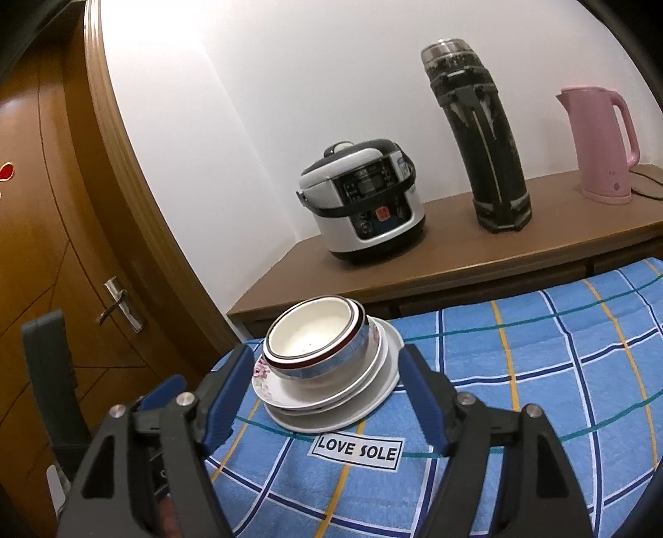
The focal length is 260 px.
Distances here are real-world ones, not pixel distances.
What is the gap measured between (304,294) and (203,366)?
378 mm

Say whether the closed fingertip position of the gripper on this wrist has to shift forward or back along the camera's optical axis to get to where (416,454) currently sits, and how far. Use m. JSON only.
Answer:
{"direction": "forward", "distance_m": 0.050}

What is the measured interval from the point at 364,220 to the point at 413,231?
0.319 feet

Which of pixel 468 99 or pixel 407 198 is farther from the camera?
pixel 407 198

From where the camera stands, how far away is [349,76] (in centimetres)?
52.1

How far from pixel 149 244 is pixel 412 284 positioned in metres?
0.484

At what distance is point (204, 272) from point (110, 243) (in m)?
0.295

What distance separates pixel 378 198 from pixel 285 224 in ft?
1.599

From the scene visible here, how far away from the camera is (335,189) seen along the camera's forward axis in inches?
15.35

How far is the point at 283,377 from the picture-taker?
9.87 inches

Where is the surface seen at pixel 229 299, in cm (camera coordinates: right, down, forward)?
(-22.4, 3.9, 57.5)

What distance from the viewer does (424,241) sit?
0.439m

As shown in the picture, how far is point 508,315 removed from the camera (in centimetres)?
25.6

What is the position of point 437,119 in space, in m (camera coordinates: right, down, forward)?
(0.297, -0.428, 0.515)

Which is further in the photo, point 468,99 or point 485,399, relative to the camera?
point 468,99

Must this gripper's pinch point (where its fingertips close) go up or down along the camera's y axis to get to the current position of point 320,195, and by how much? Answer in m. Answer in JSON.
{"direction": "up", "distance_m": 0.184}

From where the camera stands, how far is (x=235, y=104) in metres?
0.654

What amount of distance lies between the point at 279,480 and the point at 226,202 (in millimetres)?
621

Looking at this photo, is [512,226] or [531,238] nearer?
[531,238]

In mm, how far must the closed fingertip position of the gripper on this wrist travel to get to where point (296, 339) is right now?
168

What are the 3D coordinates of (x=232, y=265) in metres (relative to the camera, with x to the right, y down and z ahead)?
(-0.226, -0.044, 0.600)

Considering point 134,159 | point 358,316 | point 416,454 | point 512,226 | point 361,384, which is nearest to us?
point 416,454

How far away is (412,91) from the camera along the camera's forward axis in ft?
1.618

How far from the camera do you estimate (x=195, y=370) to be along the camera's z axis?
0.644 m

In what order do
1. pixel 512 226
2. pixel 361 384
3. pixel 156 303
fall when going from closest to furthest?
pixel 361 384 → pixel 512 226 → pixel 156 303

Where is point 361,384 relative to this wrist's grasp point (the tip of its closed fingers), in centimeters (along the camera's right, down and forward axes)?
(3.7, 6.6, 11.4)

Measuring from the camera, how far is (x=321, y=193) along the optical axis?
0.405m
